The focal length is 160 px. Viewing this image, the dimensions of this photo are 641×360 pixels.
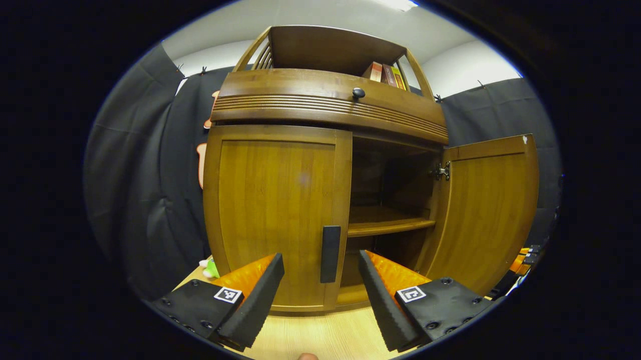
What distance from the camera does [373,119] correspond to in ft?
0.91

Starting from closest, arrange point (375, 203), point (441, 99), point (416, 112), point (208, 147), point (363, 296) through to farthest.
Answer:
point (208, 147)
point (416, 112)
point (363, 296)
point (375, 203)
point (441, 99)

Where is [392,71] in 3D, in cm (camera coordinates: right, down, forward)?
(30.1, -52.1, 45.7)

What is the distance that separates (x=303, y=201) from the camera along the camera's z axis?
279 millimetres

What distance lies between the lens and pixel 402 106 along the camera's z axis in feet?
0.95

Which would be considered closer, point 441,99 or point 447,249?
point 447,249

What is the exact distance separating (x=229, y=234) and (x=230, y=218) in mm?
38

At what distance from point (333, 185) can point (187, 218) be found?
909 mm

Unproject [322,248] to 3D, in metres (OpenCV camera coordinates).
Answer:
(0.005, 0.135, 0.267)

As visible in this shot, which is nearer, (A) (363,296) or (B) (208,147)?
(B) (208,147)

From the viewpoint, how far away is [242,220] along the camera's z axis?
258 mm

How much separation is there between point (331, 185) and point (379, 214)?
0.870 ft

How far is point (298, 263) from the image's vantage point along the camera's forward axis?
28.2 cm

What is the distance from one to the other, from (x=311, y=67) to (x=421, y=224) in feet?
2.92

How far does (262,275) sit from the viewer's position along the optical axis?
9.8cm

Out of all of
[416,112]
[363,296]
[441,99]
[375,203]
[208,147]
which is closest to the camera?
[208,147]

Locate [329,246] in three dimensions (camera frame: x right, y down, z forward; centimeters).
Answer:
(1.7, 13.1, 26.8)

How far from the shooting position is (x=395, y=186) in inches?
21.82

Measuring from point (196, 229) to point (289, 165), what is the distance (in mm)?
902

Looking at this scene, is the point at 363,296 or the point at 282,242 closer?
the point at 282,242

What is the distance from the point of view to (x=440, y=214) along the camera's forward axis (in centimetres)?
32.0

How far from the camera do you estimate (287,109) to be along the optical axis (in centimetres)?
25.2

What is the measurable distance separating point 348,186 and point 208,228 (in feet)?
0.94
